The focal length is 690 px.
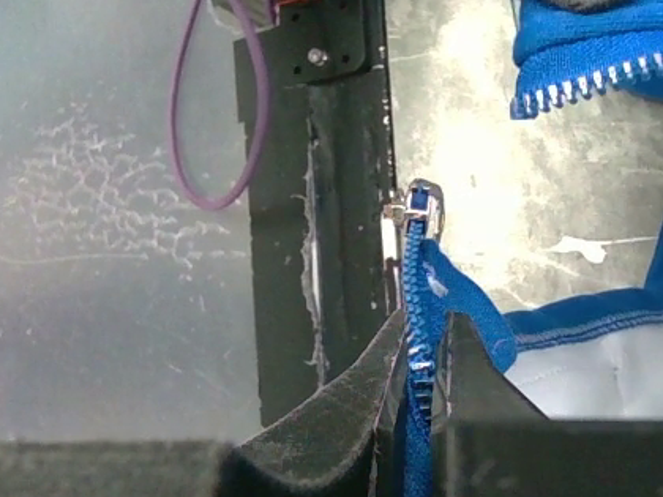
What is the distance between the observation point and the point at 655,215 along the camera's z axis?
37.6 cm

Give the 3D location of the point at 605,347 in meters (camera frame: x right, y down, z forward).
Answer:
(0.117, 0.043, 0.278)

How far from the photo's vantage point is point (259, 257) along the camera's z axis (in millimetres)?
519

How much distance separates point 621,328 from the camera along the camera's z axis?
285 millimetres

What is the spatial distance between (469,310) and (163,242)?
456mm

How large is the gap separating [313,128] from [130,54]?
0.653 feet

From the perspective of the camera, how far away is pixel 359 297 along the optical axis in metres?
0.477

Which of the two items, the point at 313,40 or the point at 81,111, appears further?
the point at 81,111

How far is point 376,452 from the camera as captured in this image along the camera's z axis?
0.075 meters

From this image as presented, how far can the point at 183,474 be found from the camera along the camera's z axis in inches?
1.36

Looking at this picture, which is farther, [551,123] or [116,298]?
[116,298]

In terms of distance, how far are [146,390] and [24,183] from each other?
230 mm

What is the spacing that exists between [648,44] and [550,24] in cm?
1.6

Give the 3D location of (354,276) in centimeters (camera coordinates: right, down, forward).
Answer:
(1.7, 2.0, 48.0)

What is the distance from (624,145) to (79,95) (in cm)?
46.4

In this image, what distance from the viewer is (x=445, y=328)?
0.128 metres

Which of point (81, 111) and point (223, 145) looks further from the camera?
point (81, 111)

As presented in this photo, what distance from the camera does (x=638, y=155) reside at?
0.384 metres

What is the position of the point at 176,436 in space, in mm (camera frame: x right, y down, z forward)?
(-114, 142, 550)

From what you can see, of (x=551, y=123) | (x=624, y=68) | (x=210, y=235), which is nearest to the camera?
(x=624, y=68)

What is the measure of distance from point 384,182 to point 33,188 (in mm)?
345

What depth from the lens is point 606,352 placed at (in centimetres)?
27.8

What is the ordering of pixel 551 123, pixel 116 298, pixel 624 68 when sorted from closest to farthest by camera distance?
pixel 624 68, pixel 551 123, pixel 116 298
